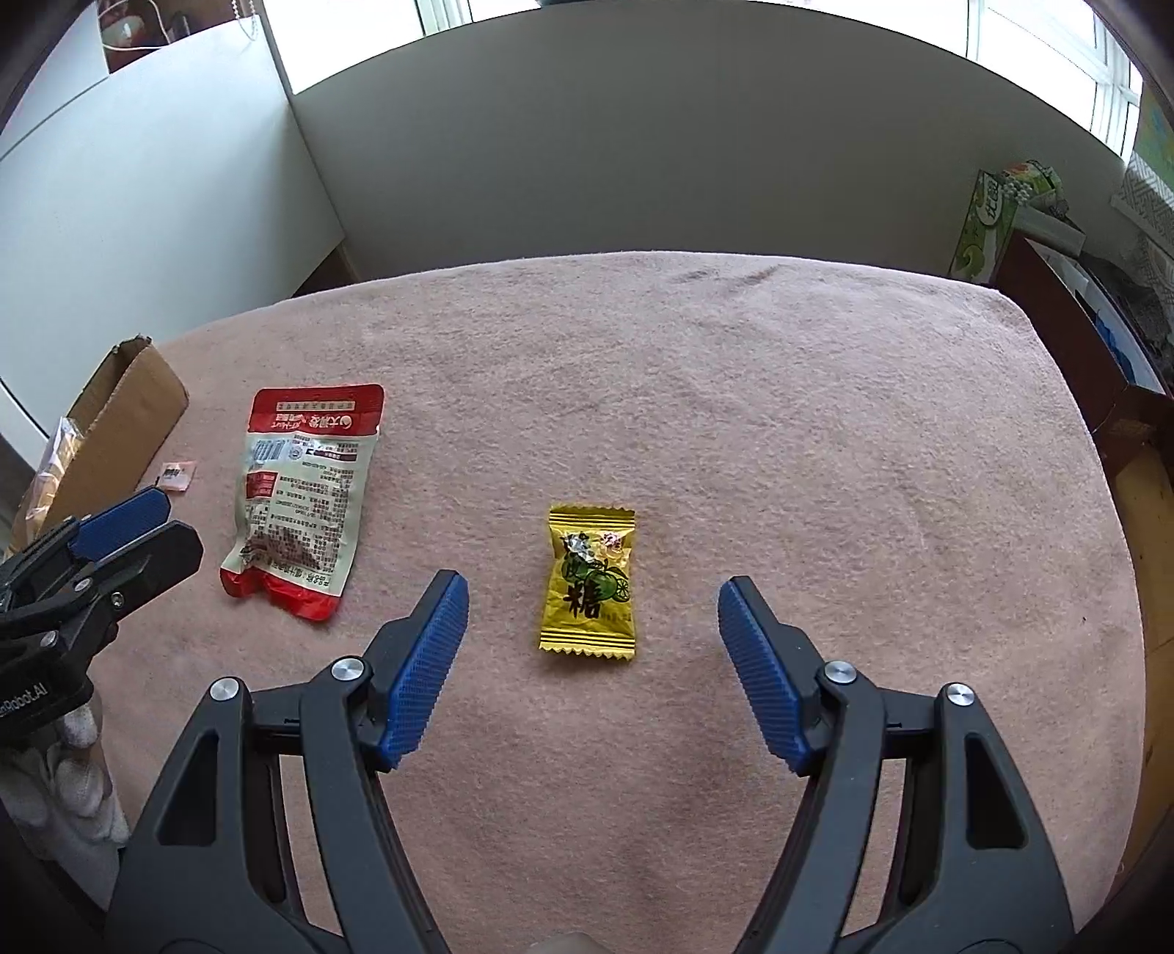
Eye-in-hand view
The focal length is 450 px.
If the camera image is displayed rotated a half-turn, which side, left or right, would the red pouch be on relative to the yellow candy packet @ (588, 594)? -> Right
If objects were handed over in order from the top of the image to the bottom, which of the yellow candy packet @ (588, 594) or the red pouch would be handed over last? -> The yellow candy packet
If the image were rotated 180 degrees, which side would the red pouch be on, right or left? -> Right
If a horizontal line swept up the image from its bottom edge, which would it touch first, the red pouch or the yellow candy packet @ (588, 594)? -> The yellow candy packet
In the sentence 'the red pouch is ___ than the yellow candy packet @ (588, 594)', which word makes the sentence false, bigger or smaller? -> Smaller
